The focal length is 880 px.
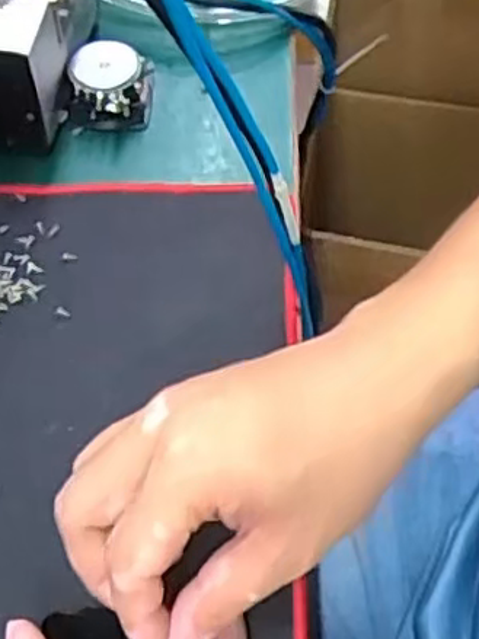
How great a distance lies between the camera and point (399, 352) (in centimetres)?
33.3

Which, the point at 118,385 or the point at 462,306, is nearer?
the point at 462,306

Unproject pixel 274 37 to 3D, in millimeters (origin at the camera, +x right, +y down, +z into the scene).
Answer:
(22, -184, 577)

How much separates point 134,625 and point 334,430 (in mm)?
101

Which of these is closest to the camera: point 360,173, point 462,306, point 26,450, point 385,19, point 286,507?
point 286,507

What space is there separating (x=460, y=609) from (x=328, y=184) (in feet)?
2.18

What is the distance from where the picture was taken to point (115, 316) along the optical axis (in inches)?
18.08

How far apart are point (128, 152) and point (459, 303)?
0.802 feet

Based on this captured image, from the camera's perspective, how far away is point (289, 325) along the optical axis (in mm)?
463

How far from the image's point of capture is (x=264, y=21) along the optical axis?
57.2cm

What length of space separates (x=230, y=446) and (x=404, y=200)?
2.595 ft

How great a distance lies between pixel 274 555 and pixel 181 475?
0.05m

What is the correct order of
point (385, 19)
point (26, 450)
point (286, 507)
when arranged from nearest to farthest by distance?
1. point (286, 507)
2. point (26, 450)
3. point (385, 19)

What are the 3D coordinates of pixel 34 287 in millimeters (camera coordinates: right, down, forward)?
(-109, -17, 468)

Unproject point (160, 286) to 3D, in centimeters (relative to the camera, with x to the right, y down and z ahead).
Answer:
(-4.2, -1.8, 47.0)

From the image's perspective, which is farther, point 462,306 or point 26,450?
point 26,450

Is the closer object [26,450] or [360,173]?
[26,450]

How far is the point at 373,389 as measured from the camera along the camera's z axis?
0.32 metres

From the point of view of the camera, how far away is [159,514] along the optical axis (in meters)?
0.30

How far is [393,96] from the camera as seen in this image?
3.219ft

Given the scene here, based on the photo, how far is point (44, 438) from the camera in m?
0.42

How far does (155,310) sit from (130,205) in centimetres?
7.1

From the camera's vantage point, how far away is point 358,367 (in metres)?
0.33
